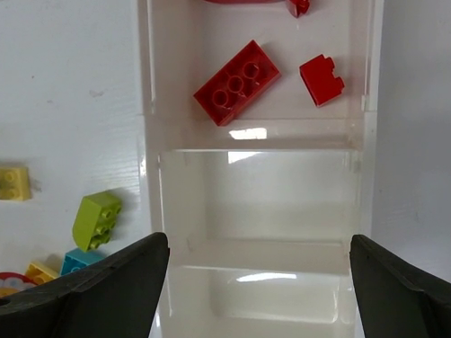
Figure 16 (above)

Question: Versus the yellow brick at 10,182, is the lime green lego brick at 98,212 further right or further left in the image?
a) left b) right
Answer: b

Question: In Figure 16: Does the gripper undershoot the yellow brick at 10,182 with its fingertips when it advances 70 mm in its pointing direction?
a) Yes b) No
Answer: a

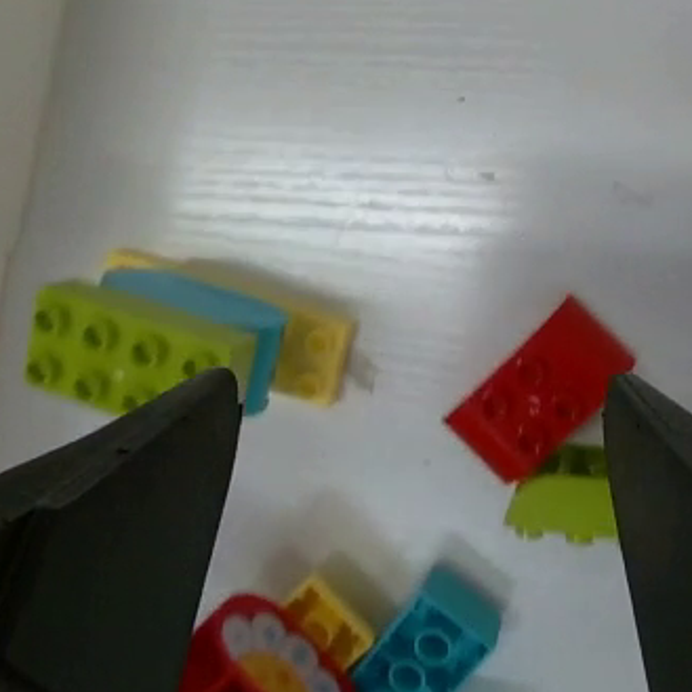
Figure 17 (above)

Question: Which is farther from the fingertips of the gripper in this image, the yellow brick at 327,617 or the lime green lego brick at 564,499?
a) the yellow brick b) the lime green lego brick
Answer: a

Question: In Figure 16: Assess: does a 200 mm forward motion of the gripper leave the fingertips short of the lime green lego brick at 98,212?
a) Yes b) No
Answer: b

